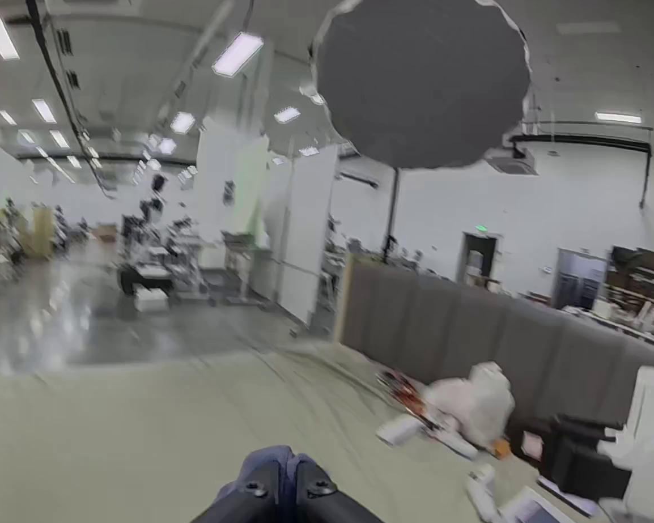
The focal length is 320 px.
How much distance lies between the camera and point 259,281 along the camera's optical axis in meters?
4.180

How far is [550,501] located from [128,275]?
4.094 meters

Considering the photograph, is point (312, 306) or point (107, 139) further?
point (107, 139)

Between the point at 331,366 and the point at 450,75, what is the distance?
1117mm

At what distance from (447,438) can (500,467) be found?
151mm

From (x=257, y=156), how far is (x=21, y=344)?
3.356 meters

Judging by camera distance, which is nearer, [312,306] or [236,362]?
[236,362]

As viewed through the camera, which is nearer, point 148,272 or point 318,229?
point 318,229

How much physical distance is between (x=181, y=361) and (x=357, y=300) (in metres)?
0.661

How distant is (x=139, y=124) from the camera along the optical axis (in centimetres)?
631.0

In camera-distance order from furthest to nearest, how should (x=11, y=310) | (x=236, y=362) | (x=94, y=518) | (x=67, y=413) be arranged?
(x=11, y=310) > (x=236, y=362) > (x=67, y=413) > (x=94, y=518)

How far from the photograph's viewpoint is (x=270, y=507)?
0.067m

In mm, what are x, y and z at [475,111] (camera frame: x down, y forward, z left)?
(-591, 1089, -566)

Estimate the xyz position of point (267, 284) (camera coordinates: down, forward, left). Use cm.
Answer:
(27.8, 399.5, 75.0)

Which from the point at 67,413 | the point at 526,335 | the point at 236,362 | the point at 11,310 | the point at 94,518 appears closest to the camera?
the point at 94,518

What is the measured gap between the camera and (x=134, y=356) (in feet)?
6.213

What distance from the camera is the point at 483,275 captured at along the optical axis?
695.9 centimetres

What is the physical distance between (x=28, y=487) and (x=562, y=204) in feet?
24.921

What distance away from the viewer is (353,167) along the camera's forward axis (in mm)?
8771

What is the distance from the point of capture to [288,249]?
3.522 metres

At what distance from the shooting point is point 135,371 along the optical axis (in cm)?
76.3

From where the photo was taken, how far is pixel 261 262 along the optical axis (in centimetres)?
415.7

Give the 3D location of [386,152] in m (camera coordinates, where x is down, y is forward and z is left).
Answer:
(-0.459, 1.297, -0.249)
